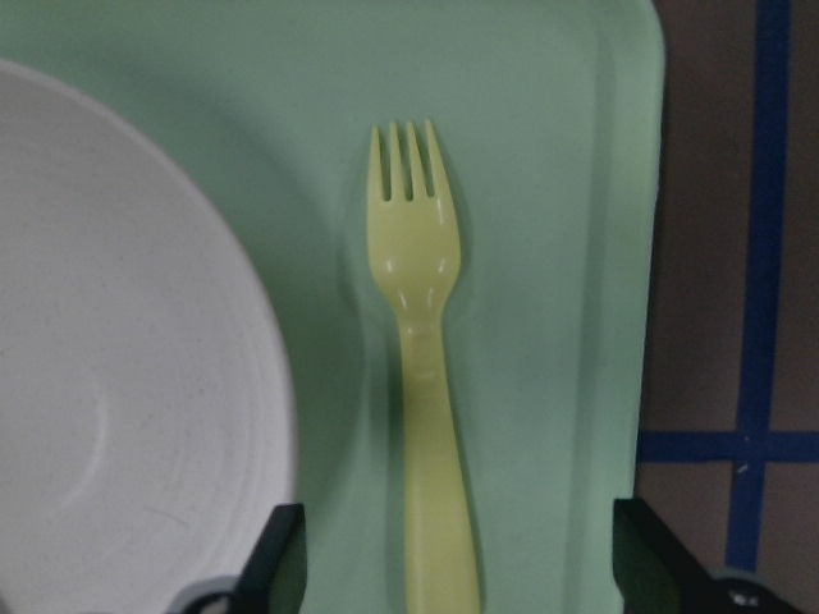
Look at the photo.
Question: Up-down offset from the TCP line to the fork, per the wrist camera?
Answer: Around 76mm up, I think.

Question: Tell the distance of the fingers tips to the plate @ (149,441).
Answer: The gap is 94mm.

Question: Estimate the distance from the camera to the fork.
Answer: About 171mm.

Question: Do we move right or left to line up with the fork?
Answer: left

